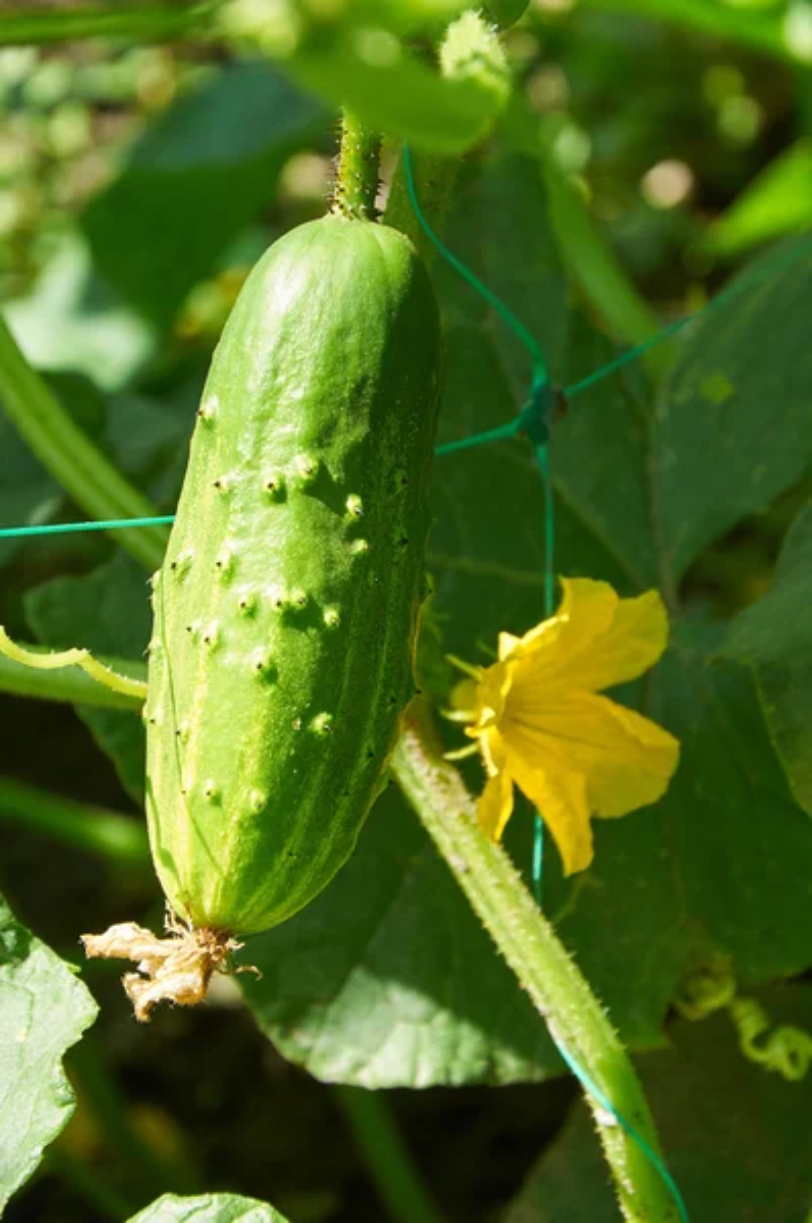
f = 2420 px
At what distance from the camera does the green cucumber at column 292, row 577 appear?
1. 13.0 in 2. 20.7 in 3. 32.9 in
1
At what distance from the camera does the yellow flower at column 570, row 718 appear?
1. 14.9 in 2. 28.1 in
1
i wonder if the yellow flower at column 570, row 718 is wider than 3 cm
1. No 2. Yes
2
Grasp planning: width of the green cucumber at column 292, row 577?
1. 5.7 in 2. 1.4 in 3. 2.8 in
2
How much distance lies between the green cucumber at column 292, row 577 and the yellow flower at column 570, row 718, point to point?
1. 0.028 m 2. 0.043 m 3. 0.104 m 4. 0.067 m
4
